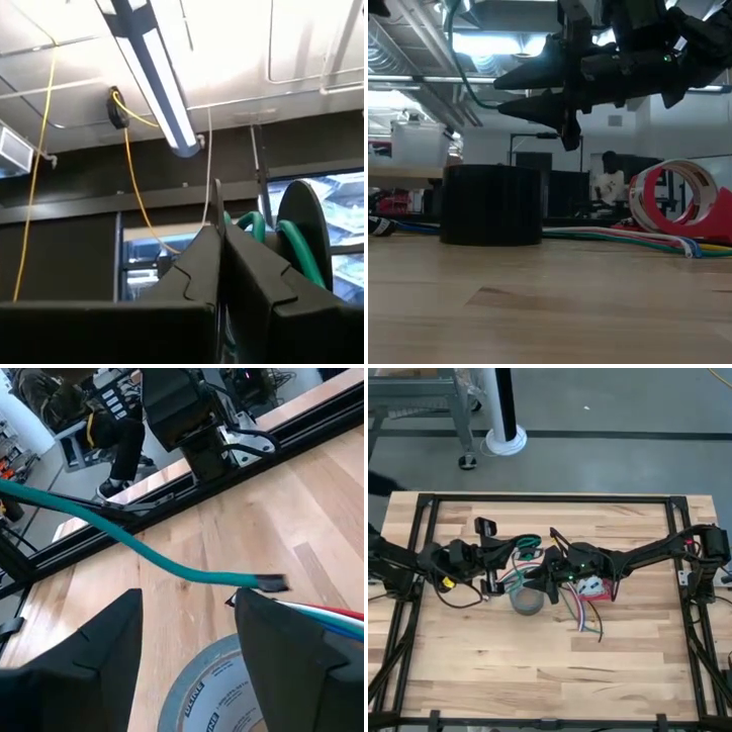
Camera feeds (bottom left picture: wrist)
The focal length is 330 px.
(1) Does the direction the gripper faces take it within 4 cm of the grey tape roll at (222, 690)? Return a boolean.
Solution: False
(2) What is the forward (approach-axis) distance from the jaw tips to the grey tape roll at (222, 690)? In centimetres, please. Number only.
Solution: 5.5
